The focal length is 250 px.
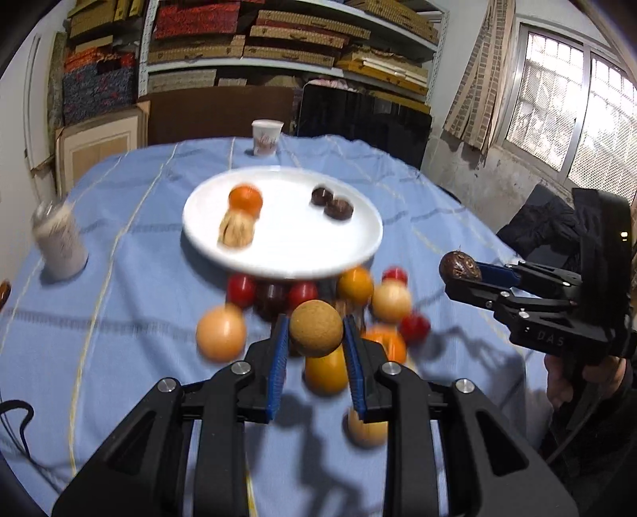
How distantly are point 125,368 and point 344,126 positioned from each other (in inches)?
59.05

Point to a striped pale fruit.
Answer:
(236,235)

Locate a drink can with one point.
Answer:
[59,245]

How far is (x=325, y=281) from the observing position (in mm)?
266

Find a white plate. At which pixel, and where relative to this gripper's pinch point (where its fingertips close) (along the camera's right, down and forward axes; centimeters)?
[287,261], offset (-3.0, -3.6, 13.8)

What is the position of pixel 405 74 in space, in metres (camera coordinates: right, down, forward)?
(0.609, -1.267, 1.203)

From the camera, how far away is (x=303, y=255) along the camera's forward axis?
0.921ft

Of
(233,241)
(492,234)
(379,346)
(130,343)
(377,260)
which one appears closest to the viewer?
(379,346)

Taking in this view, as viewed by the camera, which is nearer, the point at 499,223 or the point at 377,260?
the point at 377,260

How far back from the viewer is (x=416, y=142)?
1.53m

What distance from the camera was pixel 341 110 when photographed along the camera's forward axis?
122.5cm

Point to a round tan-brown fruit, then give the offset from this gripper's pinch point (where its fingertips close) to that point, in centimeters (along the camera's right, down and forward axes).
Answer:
(315, 327), offset (0.0, -0.5, -2.3)

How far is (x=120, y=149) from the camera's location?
0.89m

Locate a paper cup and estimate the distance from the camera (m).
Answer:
(266, 137), 0.497 m

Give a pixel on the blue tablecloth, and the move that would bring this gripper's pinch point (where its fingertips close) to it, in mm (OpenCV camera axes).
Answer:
(131, 278), offset (-193, -18, 75)

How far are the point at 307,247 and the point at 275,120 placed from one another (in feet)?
4.04

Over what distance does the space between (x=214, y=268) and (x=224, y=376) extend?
20.0 cm

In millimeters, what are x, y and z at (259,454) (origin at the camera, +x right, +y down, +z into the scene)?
(-38, 131, 126)

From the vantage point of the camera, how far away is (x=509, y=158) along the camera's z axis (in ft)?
3.42

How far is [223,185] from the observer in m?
0.34

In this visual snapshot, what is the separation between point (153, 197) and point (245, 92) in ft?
3.58

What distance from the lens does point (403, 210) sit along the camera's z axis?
405mm

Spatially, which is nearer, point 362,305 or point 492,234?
point 362,305
